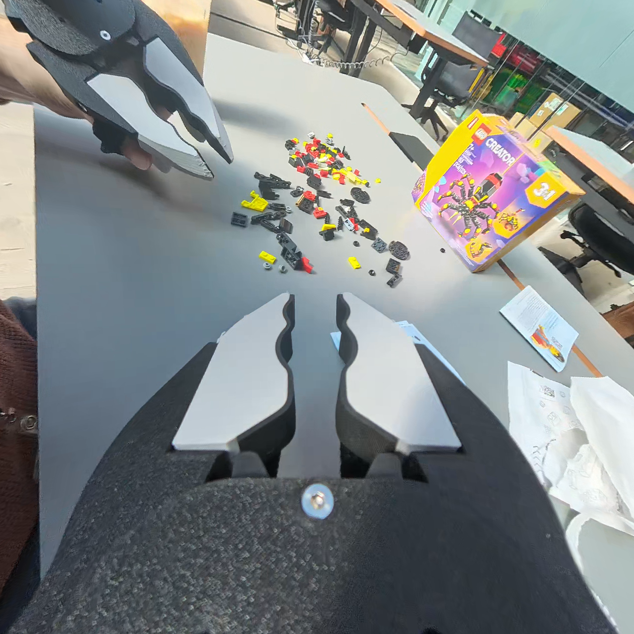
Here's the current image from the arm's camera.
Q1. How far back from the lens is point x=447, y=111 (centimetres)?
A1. 394.3 centimeters

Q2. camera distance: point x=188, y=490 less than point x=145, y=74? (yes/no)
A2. yes

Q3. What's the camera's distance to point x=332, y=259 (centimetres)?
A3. 31.7 centimeters

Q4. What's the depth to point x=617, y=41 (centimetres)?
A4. 246.0 centimeters

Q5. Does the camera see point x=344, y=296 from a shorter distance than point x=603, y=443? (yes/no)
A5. yes

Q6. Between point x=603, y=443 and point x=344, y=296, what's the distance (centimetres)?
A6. 30.5 centimeters

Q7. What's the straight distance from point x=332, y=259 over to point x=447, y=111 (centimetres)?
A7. 506.6 centimeters

